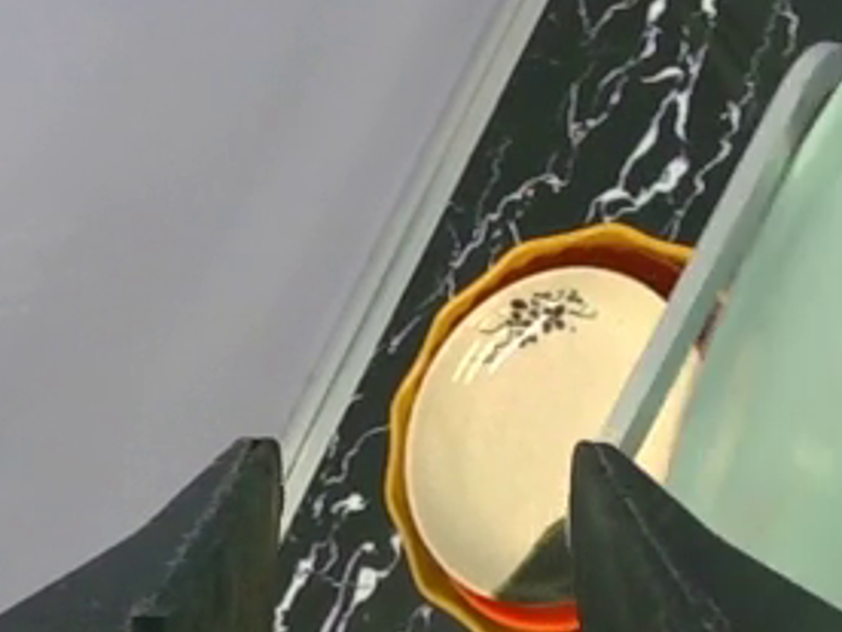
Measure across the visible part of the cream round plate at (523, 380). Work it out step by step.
Real span ≈ 14.8 cm
Opposite edges: (445, 567), (577, 266)
Apparent span = √((577 - 445)² + (567 - 266)²) = 329 px
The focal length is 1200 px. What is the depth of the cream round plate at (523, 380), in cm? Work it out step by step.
Depth = focal length · real span / apparent span = 1200 · 14.8 / 329 = 54.0 cm
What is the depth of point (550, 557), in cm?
50.8
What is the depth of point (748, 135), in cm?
60.4
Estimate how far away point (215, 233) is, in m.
0.72
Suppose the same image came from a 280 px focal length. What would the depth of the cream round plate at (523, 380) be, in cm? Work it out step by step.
Depth = focal length · real span / apparent span = 280 · 14.8 / 329 = 12.6 cm
